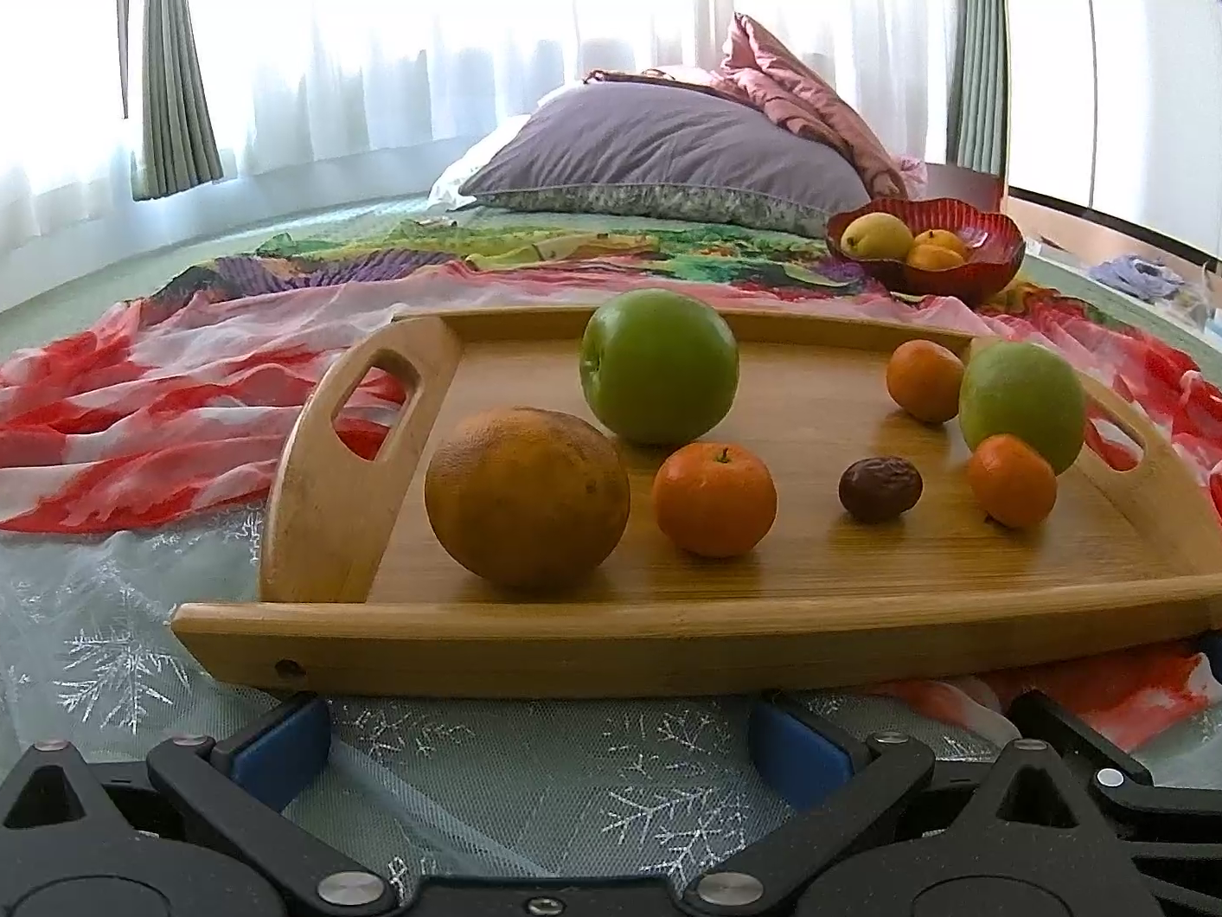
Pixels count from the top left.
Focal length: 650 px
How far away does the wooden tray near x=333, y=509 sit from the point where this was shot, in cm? 18.3 cm
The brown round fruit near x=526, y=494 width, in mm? 50 mm
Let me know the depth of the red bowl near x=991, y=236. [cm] 49.6 cm
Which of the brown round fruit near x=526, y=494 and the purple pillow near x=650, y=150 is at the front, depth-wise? The brown round fruit
